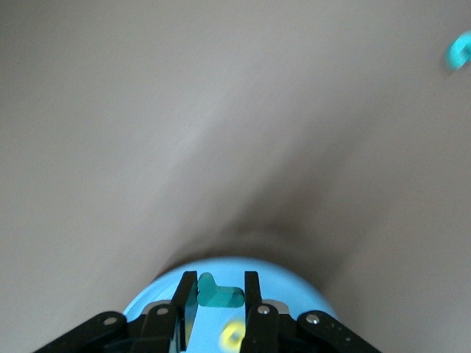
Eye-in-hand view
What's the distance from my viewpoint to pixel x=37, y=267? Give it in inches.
It's 9.7 in away.
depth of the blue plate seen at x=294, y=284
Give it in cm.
I'd estimate 23.0 cm.
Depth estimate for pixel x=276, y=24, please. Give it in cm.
22.9 cm, roughly.
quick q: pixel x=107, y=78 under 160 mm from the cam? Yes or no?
no
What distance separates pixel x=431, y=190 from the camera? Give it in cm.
24.5 cm.
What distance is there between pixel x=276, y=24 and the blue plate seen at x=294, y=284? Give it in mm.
Somewhere around 210 mm.
